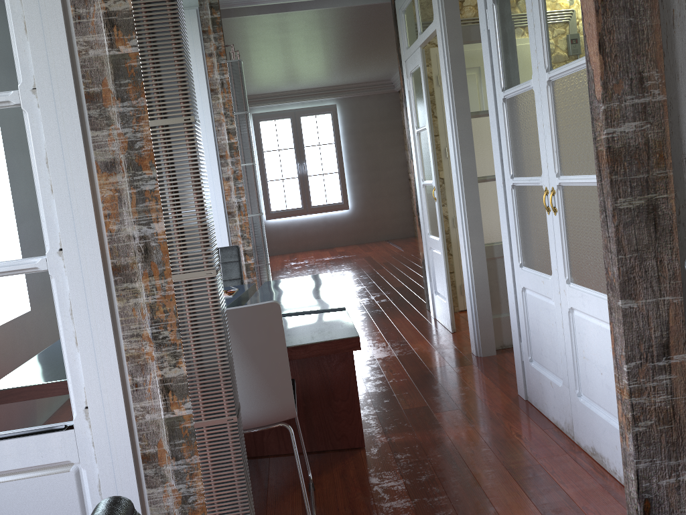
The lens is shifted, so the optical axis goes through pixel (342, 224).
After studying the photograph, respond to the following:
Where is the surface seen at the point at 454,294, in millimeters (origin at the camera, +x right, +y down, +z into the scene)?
(981, 619, 5217)

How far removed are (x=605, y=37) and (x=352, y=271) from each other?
22.1 feet

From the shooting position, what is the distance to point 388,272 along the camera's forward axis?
25.3 ft

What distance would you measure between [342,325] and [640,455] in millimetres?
1259

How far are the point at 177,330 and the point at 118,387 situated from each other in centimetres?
22

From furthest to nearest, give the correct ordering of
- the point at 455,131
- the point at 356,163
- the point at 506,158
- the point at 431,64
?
the point at 356,163, the point at 431,64, the point at 455,131, the point at 506,158

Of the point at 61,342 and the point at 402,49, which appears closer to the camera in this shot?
the point at 61,342

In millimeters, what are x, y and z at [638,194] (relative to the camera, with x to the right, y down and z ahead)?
(784, -78, 1572)

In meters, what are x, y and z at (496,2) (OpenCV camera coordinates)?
(0.75, -1.09, 2.90)

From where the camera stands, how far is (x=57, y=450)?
1.58 meters

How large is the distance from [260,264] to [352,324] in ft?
7.29

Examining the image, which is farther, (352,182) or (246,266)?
(352,182)

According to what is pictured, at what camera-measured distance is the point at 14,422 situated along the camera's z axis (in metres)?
1.58

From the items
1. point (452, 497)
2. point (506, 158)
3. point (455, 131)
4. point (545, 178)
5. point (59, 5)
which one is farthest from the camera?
point (455, 131)

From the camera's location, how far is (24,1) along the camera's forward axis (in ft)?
4.89

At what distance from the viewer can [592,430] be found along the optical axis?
2.45 metres

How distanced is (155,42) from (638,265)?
1390 mm

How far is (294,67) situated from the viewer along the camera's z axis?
8795mm

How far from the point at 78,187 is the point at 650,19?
155cm

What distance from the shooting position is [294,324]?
268 centimetres

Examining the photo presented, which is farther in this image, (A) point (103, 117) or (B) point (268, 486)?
(B) point (268, 486)

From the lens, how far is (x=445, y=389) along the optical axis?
3442 mm

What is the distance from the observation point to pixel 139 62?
1.51 metres
